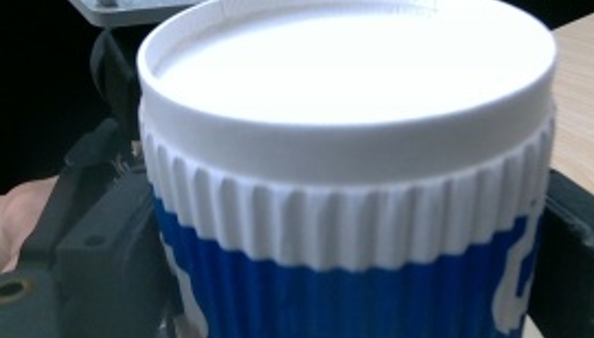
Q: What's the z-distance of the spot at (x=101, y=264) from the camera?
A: about 6.7 cm
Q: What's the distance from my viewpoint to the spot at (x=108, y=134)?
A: about 16.0 cm
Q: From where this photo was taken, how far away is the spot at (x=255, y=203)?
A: about 5.5 cm
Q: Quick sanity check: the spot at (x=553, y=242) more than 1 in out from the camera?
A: yep
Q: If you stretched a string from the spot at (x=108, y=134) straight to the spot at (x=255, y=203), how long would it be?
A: about 12.1 cm
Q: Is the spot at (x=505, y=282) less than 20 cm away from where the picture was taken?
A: yep
